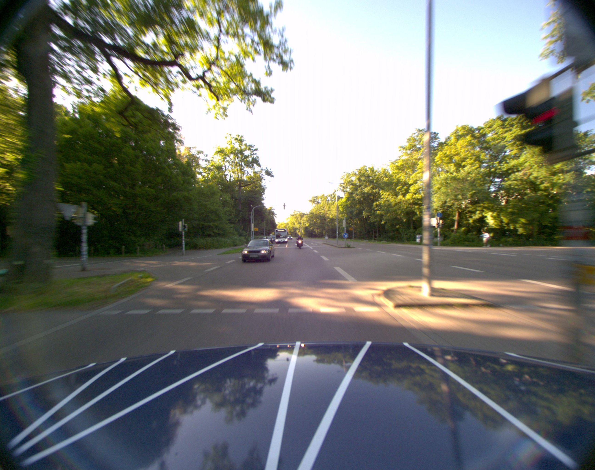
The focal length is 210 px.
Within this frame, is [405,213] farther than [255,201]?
No

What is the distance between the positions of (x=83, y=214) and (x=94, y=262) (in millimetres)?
6989

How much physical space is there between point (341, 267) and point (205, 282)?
6.59 m

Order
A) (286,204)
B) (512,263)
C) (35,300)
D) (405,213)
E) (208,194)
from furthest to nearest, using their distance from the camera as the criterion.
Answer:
(405,213), (208,194), (286,204), (512,263), (35,300)

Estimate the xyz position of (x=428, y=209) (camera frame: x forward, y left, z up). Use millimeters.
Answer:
(4410, -2739, 588)

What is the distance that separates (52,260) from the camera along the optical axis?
5845 mm

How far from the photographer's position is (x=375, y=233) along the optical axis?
48457mm

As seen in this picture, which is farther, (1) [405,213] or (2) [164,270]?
(1) [405,213]

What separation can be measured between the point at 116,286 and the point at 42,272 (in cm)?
161

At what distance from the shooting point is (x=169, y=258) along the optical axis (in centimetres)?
1670

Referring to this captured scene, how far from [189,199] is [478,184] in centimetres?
2921

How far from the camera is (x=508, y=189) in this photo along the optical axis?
24.0 m

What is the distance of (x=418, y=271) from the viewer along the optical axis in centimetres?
912

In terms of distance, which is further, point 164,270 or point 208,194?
point 208,194

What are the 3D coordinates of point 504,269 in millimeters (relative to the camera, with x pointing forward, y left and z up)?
(8972, -8855, -1394)

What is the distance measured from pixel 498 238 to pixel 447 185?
9621mm

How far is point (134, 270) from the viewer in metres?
11.0

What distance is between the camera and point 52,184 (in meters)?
5.87

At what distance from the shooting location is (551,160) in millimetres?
23219

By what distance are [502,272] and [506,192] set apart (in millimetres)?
23070

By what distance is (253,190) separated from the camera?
5160cm

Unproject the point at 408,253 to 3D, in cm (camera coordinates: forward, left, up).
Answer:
(1688, -883, -130)

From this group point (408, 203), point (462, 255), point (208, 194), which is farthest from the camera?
point (408, 203)
